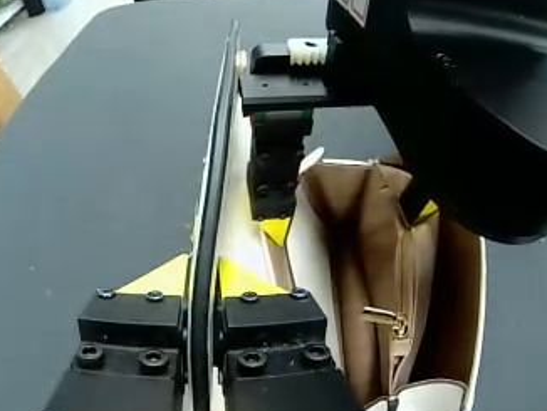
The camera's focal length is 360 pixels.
**In terms of depth, which comes first from the camera: the point at (123, 398) or the point at (130, 222)?
1: the point at (130, 222)
2: the point at (123, 398)**
2

**Distance of the point at (153, 376) from the lens?
1: 43mm
2: 71mm**
2

**Am I right that the point at (5, 332) is closer to the camera than the point at (229, 356), or not?
1: Yes
2: No**
2

**Give me the range from the camera to the point at (76, 192).
1: 567mm
2: 954mm
3: 337mm
4: 1606mm**
3

**How far does the point at (76, 14) sit from the point at (153, 376)?
1: 6834mm
2: 3565mm**
2

